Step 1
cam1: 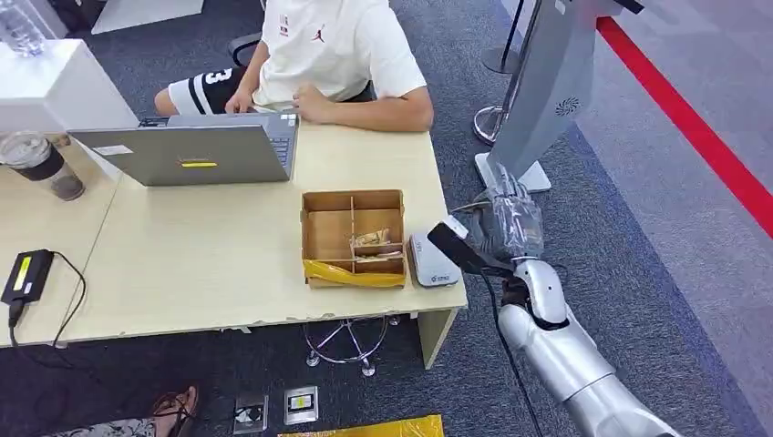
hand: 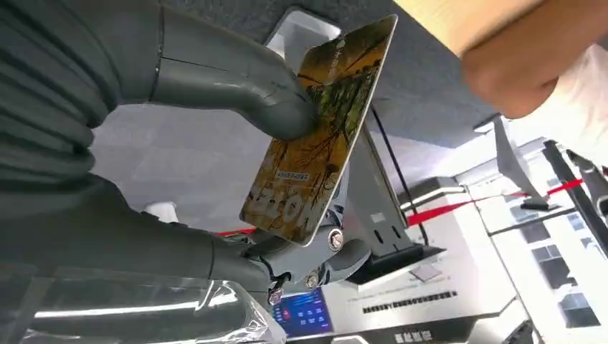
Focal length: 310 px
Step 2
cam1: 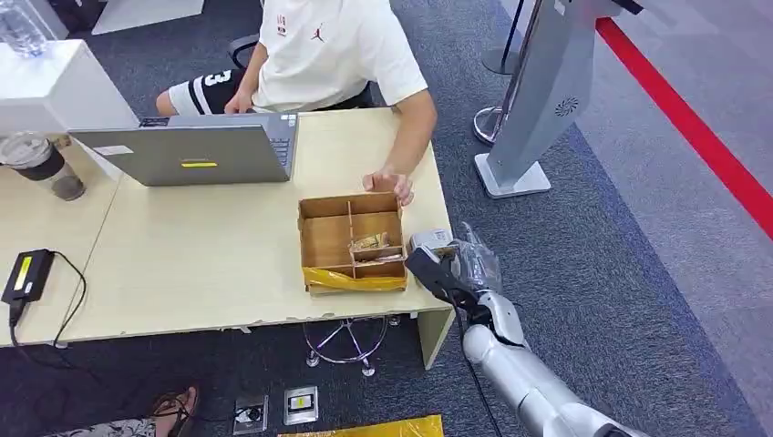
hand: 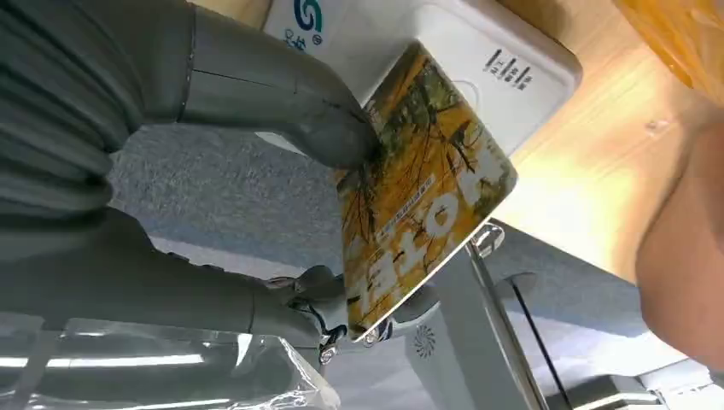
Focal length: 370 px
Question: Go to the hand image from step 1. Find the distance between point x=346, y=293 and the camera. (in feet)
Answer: 17.2

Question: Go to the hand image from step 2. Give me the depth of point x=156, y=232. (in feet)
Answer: 4.1

